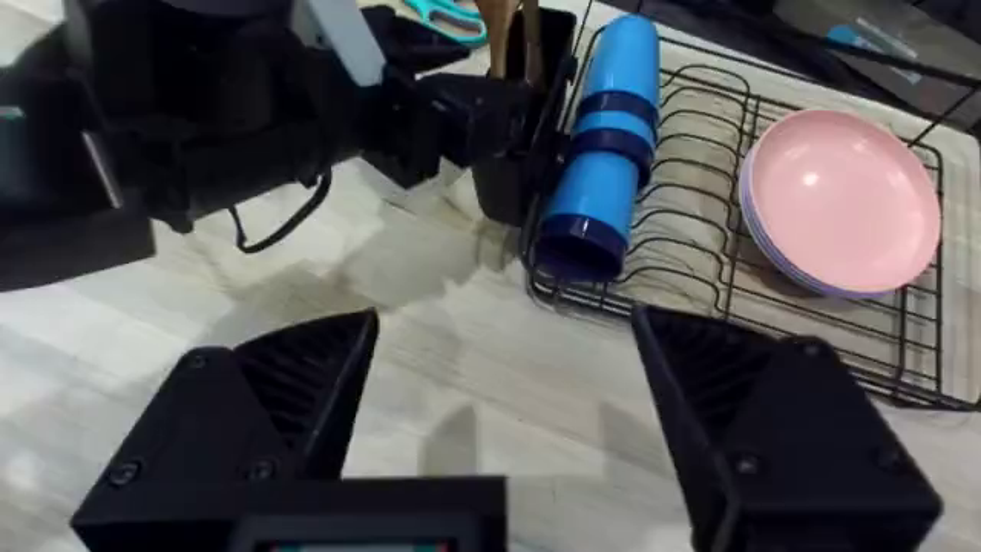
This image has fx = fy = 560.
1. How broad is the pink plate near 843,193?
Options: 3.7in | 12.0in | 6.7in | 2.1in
6.7in
